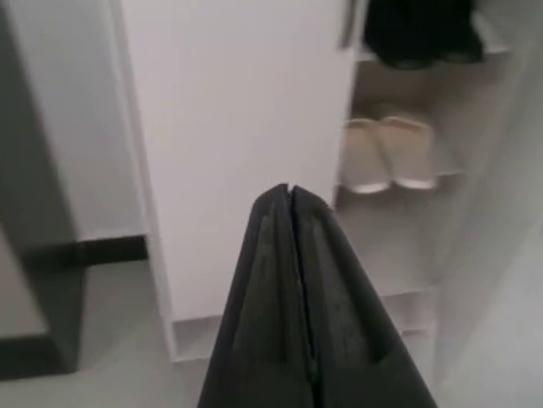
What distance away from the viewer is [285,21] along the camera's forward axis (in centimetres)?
60.9

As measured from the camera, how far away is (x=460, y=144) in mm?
957

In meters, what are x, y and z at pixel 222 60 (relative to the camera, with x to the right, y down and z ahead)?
(-0.059, -0.170, 0.628)

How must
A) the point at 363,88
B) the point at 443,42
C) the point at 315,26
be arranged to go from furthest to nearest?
the point at 363,88
the point at 443,42
the point at 315,26

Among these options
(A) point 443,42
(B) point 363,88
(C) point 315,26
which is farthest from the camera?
(B) point 363,88

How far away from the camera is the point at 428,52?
748 millimetres

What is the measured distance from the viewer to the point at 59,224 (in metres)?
1.03

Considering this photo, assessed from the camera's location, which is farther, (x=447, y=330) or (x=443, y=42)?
(x=447, y=330)

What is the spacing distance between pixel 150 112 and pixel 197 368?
614 mm

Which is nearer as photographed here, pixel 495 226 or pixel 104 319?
pixel 495 226

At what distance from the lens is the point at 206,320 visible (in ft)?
3.65

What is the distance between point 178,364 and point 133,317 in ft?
0.51

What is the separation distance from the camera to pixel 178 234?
819 mm

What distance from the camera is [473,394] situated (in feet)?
3.52

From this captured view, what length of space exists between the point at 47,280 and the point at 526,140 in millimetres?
822

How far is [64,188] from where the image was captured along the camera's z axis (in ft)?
3.60

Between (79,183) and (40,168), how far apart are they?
0.16 metres

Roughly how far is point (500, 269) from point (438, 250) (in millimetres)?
185

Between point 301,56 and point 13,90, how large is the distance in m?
0.49

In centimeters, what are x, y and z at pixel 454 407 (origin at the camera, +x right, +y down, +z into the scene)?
(36.7, 41.1, 104.8)

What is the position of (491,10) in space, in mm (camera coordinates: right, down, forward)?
(340, -299, 839)

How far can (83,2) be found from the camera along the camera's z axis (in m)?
0.85
